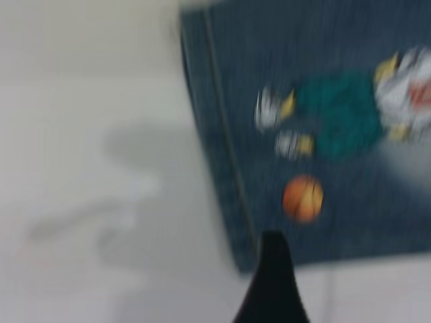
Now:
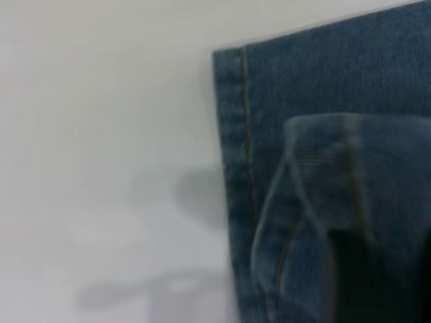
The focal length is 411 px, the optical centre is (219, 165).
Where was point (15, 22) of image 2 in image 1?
out of view
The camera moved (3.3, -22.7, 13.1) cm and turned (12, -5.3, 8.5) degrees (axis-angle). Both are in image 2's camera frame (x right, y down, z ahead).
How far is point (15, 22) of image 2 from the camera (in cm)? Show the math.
Match in image 1: out of view, so can't triangulate
Estimated depth ≈ 23.1 cm
